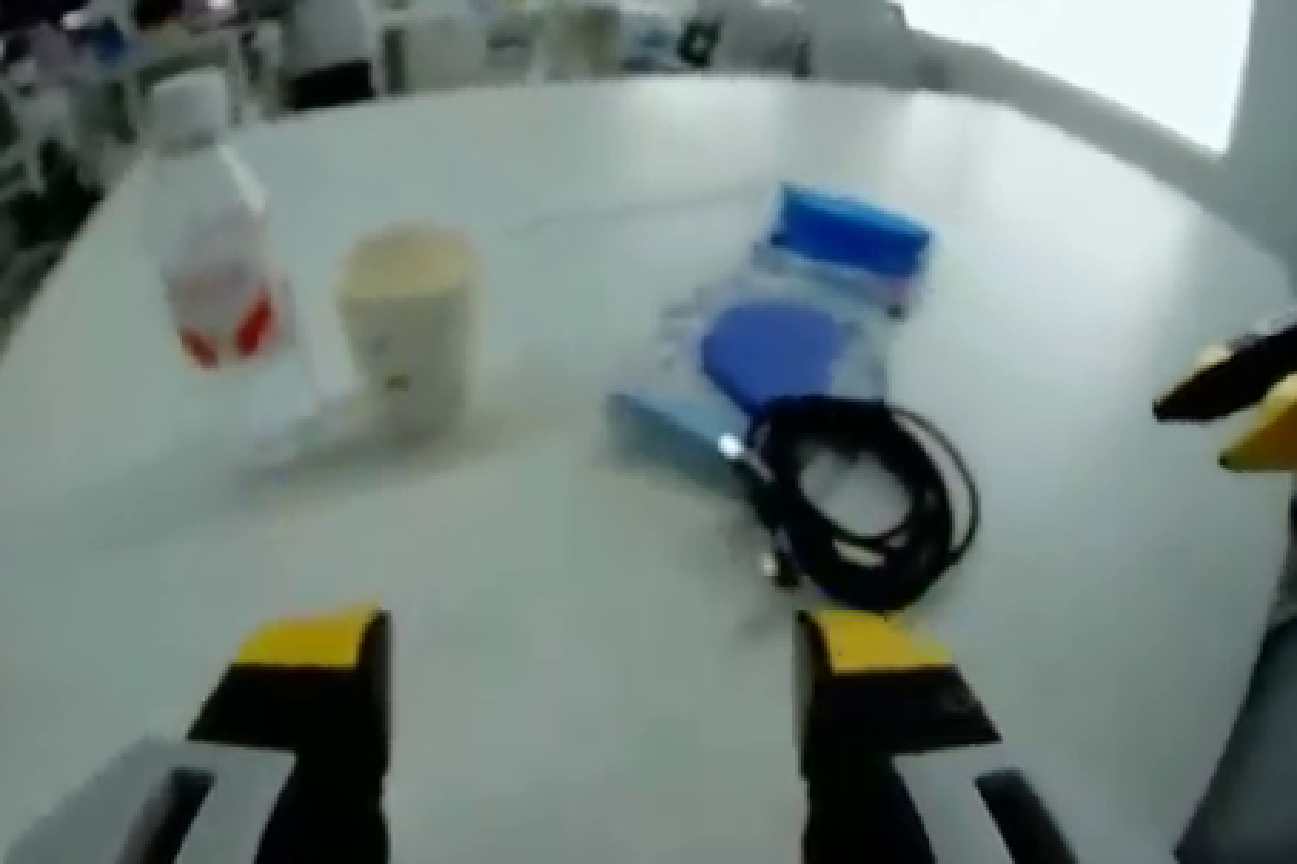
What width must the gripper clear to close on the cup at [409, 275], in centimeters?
5.4 centimeters.
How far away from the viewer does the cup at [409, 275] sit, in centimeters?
24.8 centimeters.
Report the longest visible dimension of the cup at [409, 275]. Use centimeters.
9.9 centimeters.
